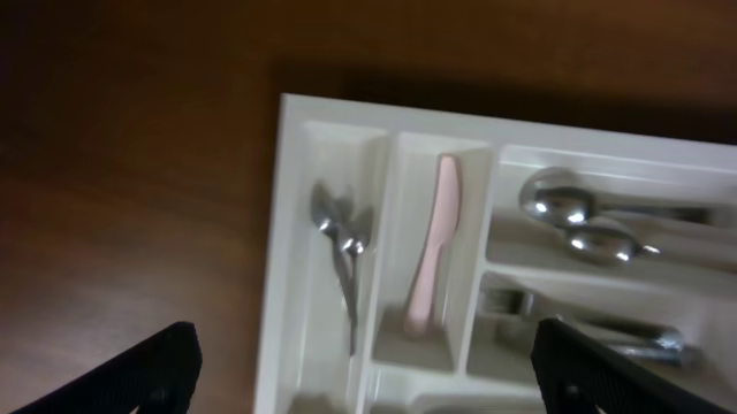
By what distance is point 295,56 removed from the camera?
347 millimetres

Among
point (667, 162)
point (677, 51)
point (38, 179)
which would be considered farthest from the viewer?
point (38, 179)

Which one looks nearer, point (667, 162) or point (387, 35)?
point (667, 162)

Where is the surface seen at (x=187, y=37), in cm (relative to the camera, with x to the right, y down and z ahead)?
(-17.4, -16.2, 35.3)

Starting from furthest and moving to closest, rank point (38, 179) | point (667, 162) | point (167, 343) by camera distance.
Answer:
point (38, 179)
point (667, 162)
point (167, 343)

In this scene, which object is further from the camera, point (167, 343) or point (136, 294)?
point (136, 294)

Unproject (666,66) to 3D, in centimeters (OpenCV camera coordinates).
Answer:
(25.9, -12.4, 32.3)

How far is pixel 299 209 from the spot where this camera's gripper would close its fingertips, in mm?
245

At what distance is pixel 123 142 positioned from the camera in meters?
0.368

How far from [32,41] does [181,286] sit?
11.09 inches

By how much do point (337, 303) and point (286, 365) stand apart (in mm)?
73

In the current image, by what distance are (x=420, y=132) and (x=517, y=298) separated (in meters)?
0.182

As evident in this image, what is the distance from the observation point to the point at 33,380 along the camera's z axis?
15.90 inches

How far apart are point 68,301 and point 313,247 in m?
0.272

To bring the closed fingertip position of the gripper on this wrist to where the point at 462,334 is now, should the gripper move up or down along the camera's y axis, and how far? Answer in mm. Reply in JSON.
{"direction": "down", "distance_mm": 74}

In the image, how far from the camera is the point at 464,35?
0.333 meters

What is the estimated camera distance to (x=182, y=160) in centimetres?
36.6

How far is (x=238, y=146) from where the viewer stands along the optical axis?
0.360 meters

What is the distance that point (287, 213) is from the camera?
31.5cm

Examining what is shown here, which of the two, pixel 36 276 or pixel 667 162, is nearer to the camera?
pixel 667 162

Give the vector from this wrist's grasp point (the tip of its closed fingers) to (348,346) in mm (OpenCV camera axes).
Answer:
(-21, 104, 274)

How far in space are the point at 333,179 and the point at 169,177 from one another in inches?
6.46

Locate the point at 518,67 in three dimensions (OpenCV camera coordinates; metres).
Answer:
(0.133, -0.126, 0.333)

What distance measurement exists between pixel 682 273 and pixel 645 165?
94 millimetres

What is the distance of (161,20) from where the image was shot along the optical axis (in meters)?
0.353

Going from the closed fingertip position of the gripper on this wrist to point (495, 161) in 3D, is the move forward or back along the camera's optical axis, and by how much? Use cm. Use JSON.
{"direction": "forward", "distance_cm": 20.3}

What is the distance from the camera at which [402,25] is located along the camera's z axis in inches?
13.26
